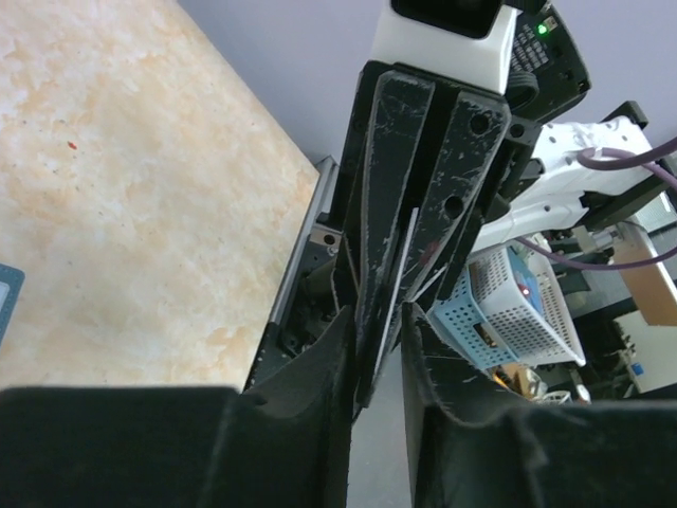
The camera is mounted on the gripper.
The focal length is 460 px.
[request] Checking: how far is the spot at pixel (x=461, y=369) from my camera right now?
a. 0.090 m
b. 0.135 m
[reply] a
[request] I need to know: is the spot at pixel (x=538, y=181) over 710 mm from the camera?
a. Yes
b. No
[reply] b
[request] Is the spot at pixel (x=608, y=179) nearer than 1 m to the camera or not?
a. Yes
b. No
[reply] a
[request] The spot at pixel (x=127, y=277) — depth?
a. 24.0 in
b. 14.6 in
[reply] b
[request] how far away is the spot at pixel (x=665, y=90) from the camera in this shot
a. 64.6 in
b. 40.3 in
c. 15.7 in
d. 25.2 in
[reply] d
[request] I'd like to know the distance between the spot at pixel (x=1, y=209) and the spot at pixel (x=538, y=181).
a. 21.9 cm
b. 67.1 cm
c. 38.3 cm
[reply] c
